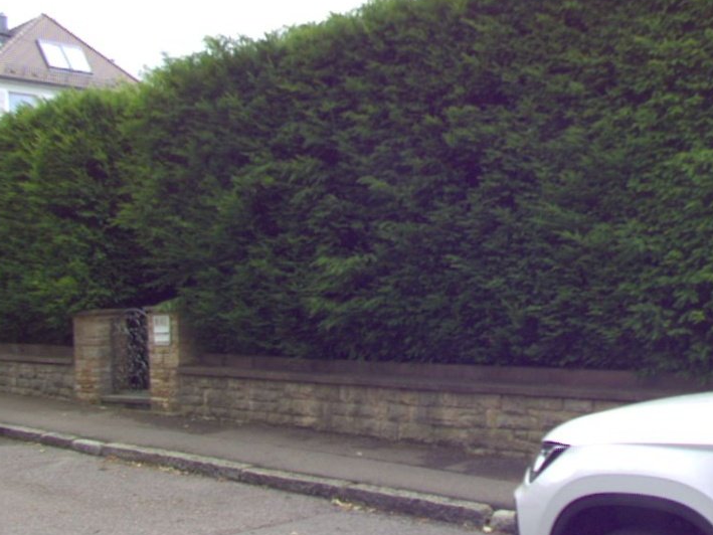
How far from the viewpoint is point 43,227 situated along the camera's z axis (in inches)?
525

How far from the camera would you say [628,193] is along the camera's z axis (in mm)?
7271

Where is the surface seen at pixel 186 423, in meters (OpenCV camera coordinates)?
(-1.76, 1.61, 10.79)

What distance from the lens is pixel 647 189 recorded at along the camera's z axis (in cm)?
727

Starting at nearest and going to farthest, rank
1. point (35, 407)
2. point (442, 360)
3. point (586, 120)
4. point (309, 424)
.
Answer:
point (586, 120)
point (442, 360)
point (309, 424)
point (35, 407)

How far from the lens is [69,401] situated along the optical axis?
13438mm

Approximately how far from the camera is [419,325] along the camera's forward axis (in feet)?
29.6

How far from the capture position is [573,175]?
761 cm

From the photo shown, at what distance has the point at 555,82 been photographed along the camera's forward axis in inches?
302

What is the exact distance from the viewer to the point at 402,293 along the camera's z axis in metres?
9.00

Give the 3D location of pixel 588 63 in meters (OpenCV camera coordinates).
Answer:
(1.78, -1.51, 7.55)

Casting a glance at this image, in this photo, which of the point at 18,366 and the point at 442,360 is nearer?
the point at 442,360

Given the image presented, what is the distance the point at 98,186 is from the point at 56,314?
5.66 feet

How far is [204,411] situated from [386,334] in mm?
2872

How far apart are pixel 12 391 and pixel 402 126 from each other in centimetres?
814

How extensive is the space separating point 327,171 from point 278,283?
129 centimetres

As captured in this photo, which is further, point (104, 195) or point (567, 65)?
point (104, 195)

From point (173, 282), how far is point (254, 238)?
1.54 metres

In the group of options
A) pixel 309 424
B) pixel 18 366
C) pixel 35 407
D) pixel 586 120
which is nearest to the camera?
pixel 586 120

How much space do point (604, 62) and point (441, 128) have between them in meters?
1.70

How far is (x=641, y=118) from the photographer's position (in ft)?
24.0

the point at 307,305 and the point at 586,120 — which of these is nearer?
the point at 586,120

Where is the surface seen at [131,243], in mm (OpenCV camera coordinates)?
(-2899, -297, 13431)
